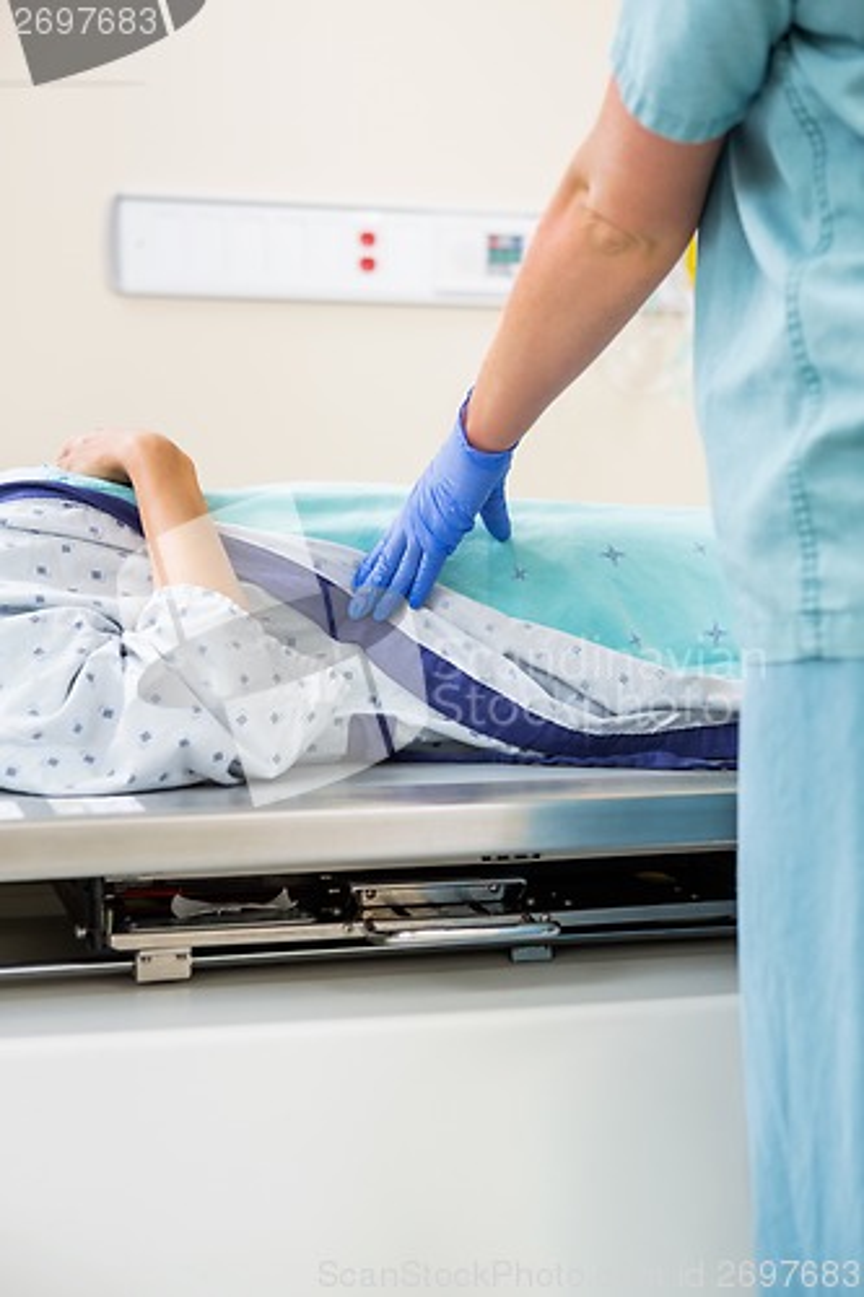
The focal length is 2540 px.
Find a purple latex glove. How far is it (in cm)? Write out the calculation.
Pixel: (434, 525)
Opposite edges: (361, 616), (491, 452)
Span in pixels = sqrt((491 - 361)**2 + (616 - 452)**2) = 209 px
Real span ~ 20.4 cm
Distance = focal length * real span / span in pixels = 2540 * 20.4 / 209 = 247.9 cm
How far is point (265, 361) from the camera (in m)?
3.710
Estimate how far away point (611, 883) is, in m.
2.465
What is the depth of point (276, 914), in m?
2.331
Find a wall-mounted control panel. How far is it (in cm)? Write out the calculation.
Pixel: (315, 250)
Opposite edges: (112, 245), (522, 255)
Span in pixels = sqrt((522 - 112)**2 + (255 - 245)**2) = 410 px
Real span ~ 59.7 cm
Distance = focal length * real span / span in pixels = 2540 * 59.7 / 410 = 369.8 cm
